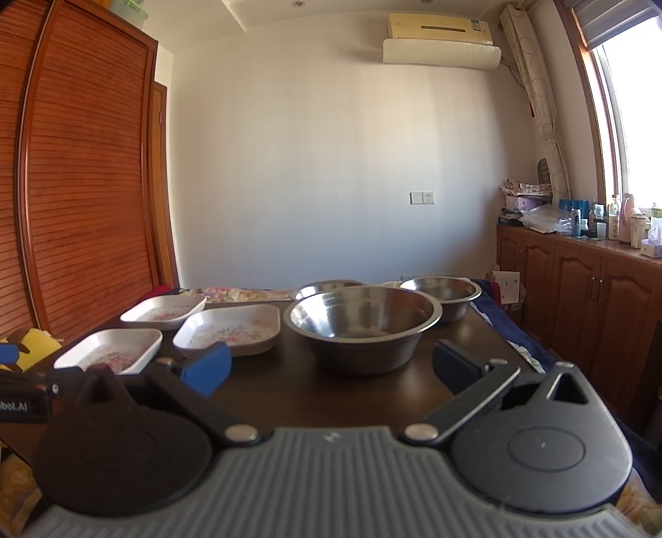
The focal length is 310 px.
> Find a large steel bowl. Give the pixel, then the depth in metres. Don't guess: give "none" if it isn't shown.
column 362, row 327, 0.39 meters
